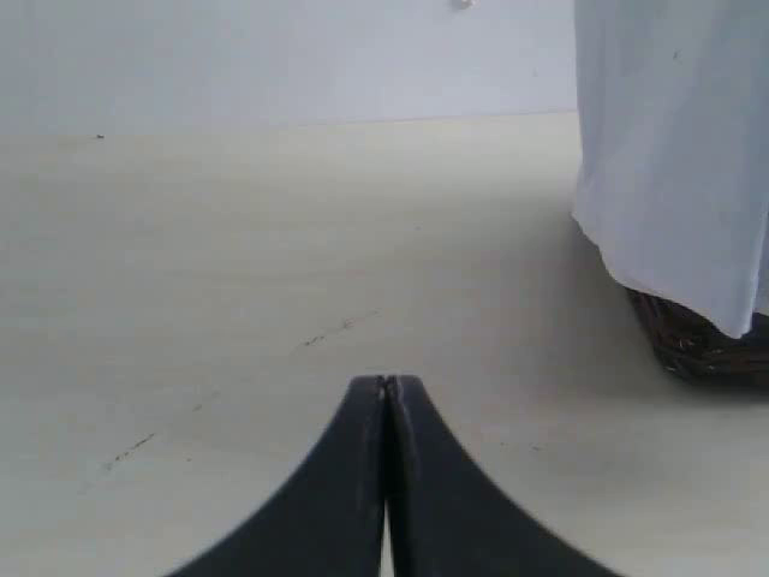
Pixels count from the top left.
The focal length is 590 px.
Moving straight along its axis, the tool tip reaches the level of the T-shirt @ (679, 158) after 16 centimeters.
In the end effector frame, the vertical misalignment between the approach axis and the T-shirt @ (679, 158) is 2 centimeters up.
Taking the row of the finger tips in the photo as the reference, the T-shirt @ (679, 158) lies above it.
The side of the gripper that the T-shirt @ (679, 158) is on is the right.
